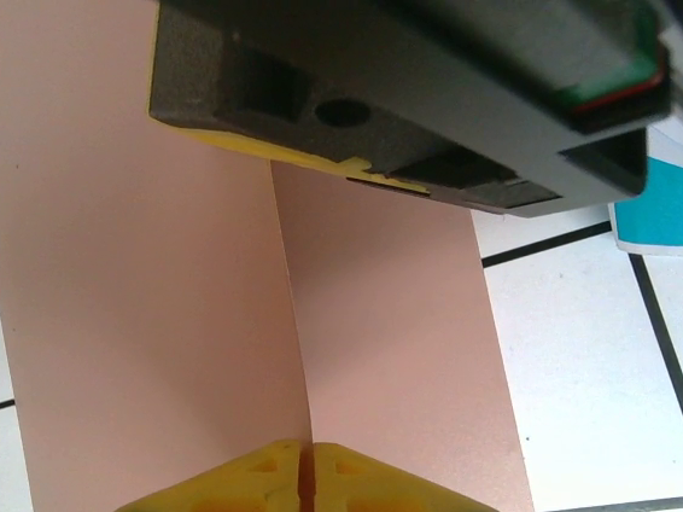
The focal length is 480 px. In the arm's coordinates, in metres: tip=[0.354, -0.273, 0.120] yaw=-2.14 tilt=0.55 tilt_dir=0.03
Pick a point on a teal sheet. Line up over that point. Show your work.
Teal sheet: pixel (653, 215)
Going straight down, the gripper lands at: (390, 370)
Offset right in the picture: about 0.090 m
Offset up in the picture: about 0.060 m
Picture right, in the arm's axes = (cos(yaw), sin(yaw)) = (cos(-2.14), sin(-2.14)) = (-0.539, -0.842)
Picture up, in the arm's axes = (-sin(yaw), cos(yaw)) = (0.842, -0.539)
Move = offset right * picture right + offset up * picture up = 0.090 * (-0.539, -0.842) + 0.060 * (0.842, -0.539) = (0.002, -0.108) m
New position = tip + move = (0.354, -0.273) + (0.002, -0.108) = (0.356, -0.381) m
Length of the move = sqrt(0.002^2 + (-0.108)^2) = 0.108 m
Already lined up (within 0.02 m)? 0.108 >= 0.02, so no
